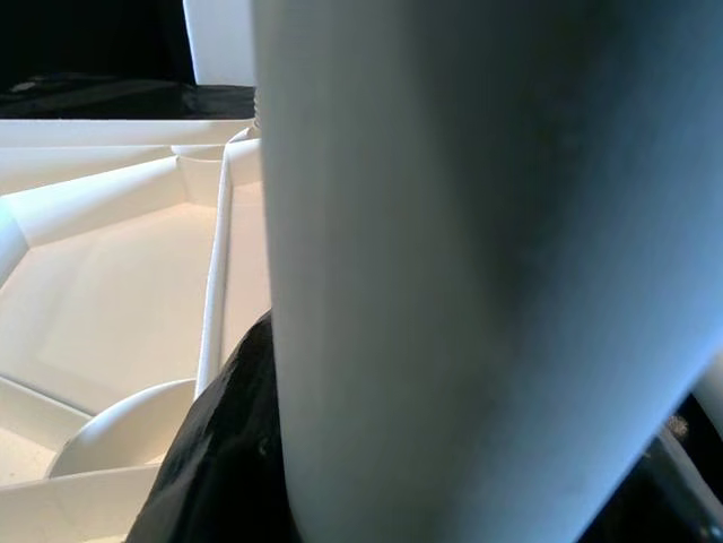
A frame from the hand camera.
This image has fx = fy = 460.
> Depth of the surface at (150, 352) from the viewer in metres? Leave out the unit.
0.186
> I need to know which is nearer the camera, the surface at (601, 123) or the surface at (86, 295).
surface at (601, 123)
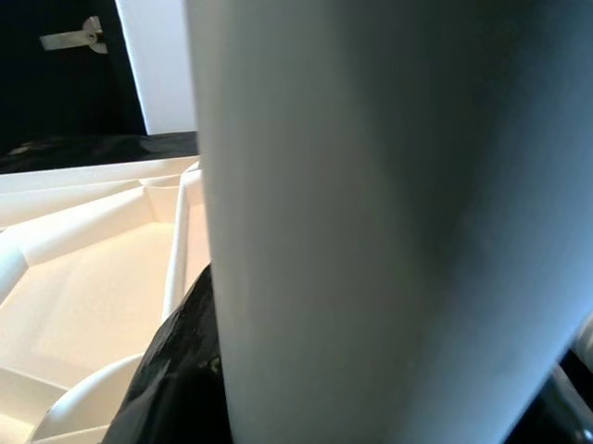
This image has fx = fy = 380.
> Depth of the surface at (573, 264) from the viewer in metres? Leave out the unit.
0.054
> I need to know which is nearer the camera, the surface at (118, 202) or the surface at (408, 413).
surface at (408, 413)
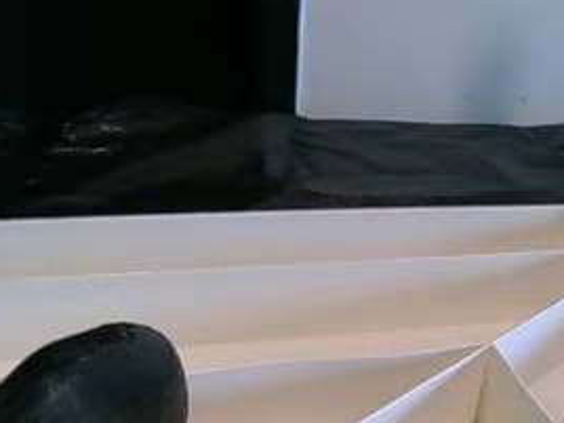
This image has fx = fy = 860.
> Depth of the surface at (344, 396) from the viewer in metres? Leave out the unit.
0.277
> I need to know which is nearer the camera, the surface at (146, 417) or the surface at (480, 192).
surface at (146, 417)
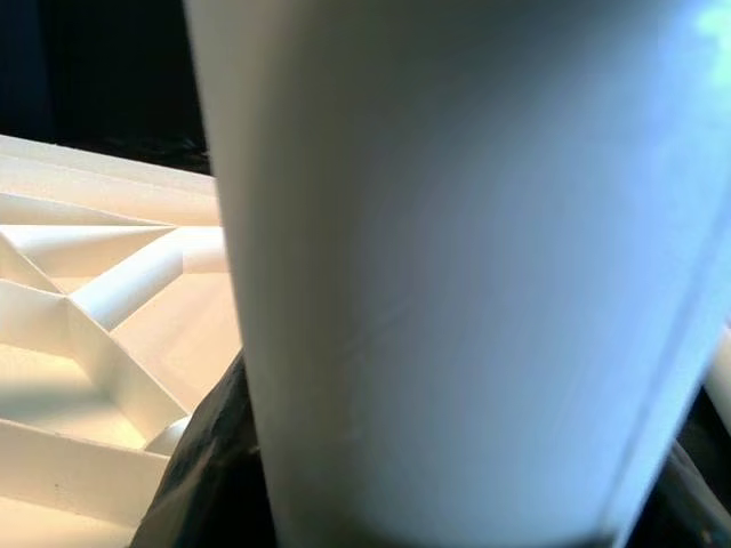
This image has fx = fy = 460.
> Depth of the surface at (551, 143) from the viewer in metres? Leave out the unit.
0.045
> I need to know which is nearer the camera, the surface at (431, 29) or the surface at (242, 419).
surface at (431, 29)
